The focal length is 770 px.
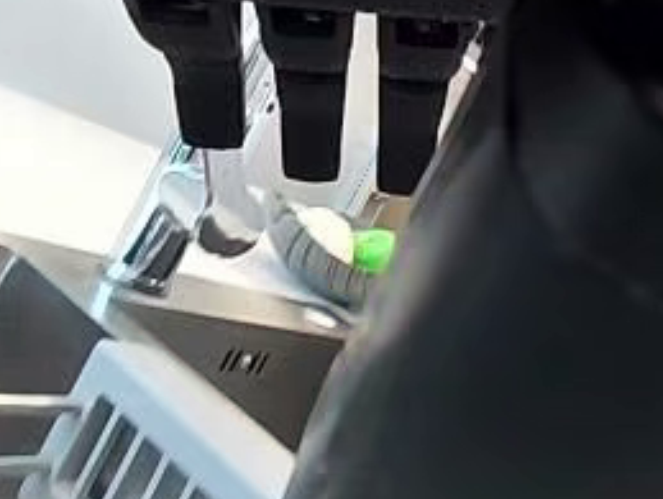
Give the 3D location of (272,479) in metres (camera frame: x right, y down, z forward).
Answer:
(-0.025, 0.102, 0.365)

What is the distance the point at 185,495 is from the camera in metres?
0.377

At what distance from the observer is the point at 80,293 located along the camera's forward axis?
1.649ft

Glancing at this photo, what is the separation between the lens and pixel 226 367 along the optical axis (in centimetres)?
59.1

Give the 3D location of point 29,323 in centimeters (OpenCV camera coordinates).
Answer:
(-17.8, 4.3, 50.3)

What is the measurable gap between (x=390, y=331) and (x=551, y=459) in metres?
0.019

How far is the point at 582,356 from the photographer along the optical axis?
0.212ft

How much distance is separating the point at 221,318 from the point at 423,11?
1.661 feet

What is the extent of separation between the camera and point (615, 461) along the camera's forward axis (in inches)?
2.65

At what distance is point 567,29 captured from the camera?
0.059 metres

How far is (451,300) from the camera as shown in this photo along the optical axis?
0.070m

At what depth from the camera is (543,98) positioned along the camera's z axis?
0.202 feet

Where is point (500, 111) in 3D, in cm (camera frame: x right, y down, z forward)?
(1.5, -1.2, 6.6)

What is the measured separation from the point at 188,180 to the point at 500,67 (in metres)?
0.523

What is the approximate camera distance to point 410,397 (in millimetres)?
74
